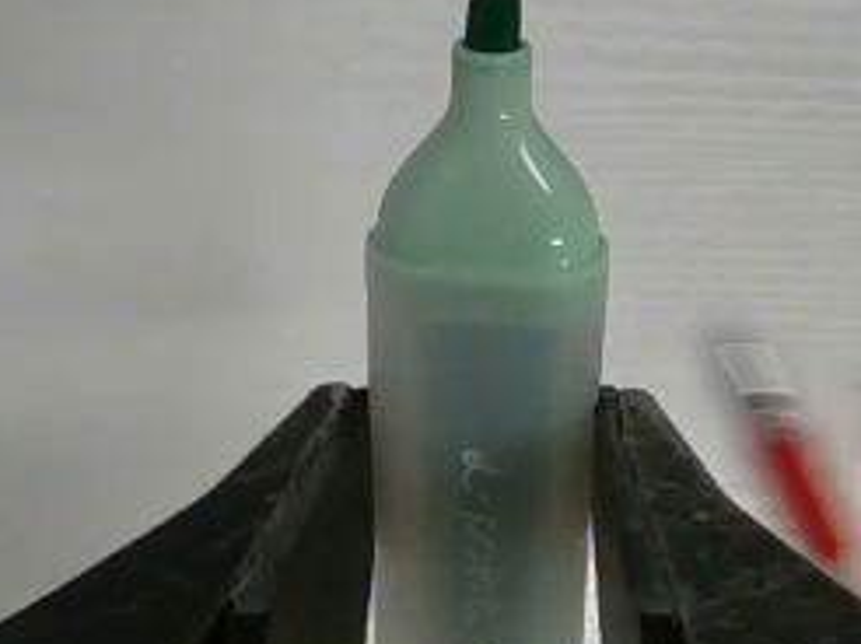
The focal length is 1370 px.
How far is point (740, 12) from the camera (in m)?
0.246
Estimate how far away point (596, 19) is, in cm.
24.0
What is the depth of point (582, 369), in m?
0.138
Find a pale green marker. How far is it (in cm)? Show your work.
Pixel: (484, 253)
Endpoints: (372, 418), (589, 418)
Apparent span = 589 - 372 = 217 px
Physical span: about 2.2 cm
Depth = focal length * physical span / apparent span = 1370 * 2.2 / 217 = 13.9 cm
